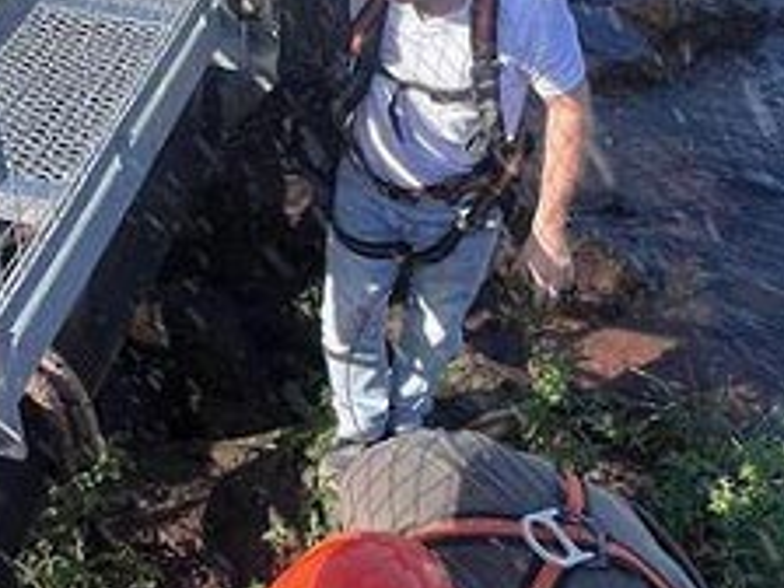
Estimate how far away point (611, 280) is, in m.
4.805
